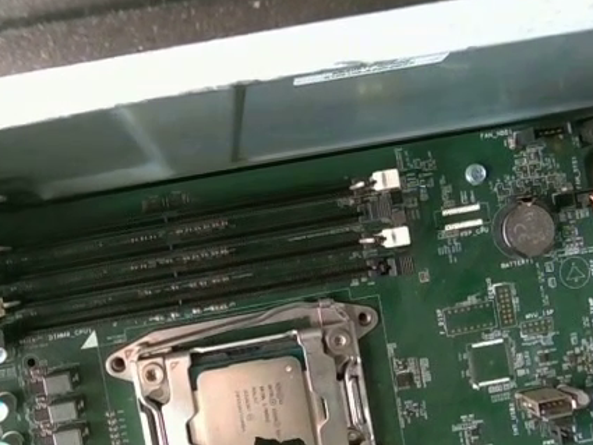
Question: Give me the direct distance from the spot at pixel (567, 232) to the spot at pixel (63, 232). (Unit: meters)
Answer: 0.193 m.

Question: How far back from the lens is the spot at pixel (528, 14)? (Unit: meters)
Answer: 0.064 m.

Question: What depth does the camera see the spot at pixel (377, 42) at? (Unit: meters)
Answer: 0.062 m.

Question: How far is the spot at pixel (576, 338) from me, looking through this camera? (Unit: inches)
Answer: 8.8 in.

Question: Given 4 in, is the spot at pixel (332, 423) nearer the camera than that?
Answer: No.

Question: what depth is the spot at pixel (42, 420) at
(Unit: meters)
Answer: 0.194 m.

